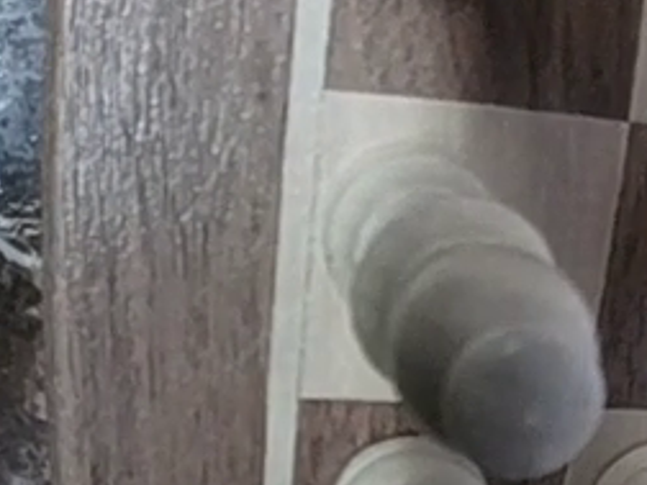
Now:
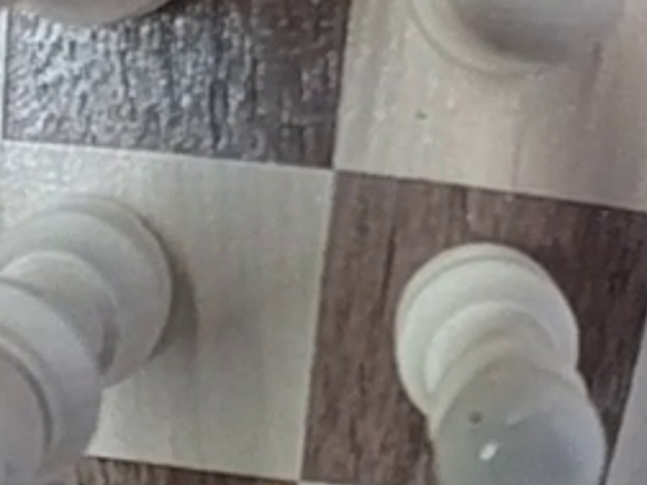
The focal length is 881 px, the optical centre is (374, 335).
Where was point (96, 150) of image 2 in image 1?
[418, 101]
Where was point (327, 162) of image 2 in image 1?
[624, 116]
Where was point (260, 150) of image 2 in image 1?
[571, 104]
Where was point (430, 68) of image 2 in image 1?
out of view
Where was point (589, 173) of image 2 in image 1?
out of view
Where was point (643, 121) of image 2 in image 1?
out of view
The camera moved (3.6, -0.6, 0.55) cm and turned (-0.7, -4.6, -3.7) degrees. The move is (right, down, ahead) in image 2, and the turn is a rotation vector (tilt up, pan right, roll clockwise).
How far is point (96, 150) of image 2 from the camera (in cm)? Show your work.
Same point in image 1: (418, 101)
Lens distortion: too large to triangulate
Depth: about 7.3 cm
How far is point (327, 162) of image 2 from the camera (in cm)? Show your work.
Same point in image 1: (624, 116)
Lens distortion: too large to triangulate
Depth: about 7.3 cm
